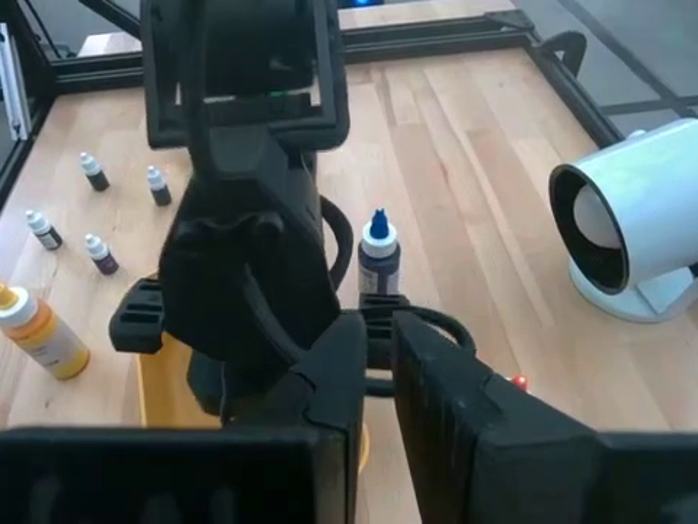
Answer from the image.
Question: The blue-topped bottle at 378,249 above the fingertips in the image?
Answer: Yes.

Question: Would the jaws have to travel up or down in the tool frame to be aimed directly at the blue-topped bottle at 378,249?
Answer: Down.

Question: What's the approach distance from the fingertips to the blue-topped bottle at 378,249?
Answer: 24.9 cm.

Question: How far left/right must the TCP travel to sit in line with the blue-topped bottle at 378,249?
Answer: Right by 2.4 cm.

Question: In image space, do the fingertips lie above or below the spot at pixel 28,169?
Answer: Below.

